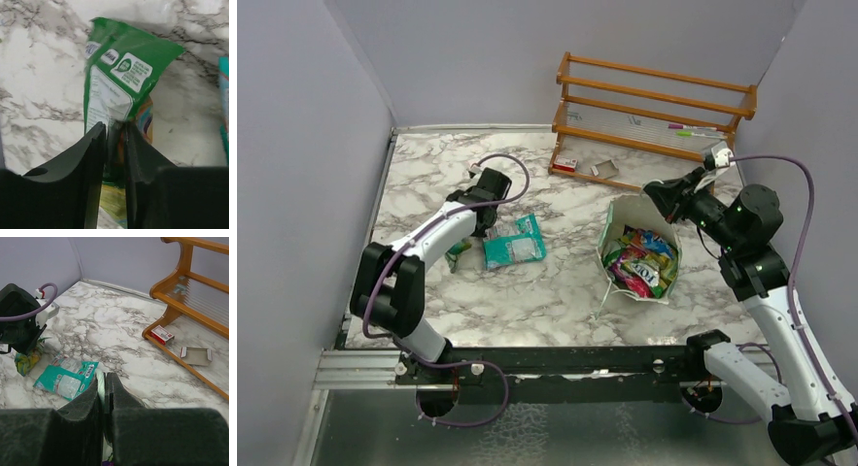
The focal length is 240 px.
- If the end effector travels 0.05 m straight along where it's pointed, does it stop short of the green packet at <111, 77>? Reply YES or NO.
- NO
